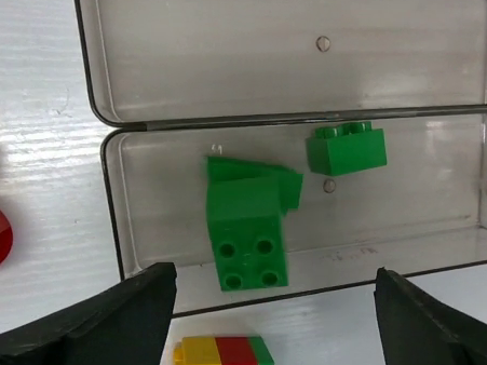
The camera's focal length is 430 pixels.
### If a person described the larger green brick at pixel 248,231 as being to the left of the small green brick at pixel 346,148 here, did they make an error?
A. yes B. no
B.

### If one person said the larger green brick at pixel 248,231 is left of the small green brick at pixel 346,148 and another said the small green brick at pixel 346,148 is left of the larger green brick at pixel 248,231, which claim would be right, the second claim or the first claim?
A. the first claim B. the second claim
A.

